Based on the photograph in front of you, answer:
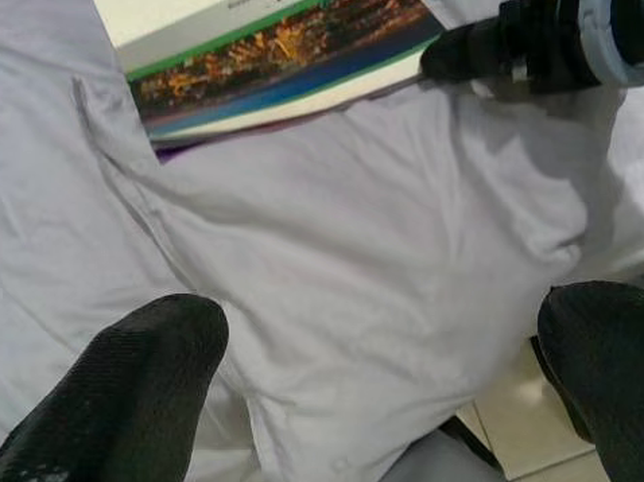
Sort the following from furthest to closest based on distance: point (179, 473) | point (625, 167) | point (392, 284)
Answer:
point (625, 167), point (392, 284), point (179, 473)

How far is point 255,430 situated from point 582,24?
26.4 centimetres

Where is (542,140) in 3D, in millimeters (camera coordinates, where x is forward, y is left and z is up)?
(318, -131, 59)

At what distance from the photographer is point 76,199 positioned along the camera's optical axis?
0.370 meters

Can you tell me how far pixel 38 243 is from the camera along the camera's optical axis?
36.5 cm

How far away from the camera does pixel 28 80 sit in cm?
39.9

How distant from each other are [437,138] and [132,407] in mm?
279

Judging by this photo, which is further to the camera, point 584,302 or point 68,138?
point 68,138

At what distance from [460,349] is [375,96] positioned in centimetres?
15.8

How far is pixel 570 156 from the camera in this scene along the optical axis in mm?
318

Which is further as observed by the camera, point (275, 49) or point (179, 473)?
point (275, 49)

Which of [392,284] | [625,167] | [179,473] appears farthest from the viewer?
[625,167]

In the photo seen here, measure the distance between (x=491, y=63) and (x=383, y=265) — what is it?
0.399ft

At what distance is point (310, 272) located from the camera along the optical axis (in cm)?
29.7

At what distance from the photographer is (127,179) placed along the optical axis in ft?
1.105

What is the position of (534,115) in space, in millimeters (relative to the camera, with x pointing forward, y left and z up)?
(321, -126, 75)

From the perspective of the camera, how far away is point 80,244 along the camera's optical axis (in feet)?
1.189

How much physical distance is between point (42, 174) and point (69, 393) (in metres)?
0.356

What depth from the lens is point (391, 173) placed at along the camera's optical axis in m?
0.309

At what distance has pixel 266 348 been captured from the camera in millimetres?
293

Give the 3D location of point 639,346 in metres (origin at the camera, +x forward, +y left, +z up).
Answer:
(0.071, -0.043, -0.014)

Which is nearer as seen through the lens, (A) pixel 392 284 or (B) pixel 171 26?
(A) pixel 392 284
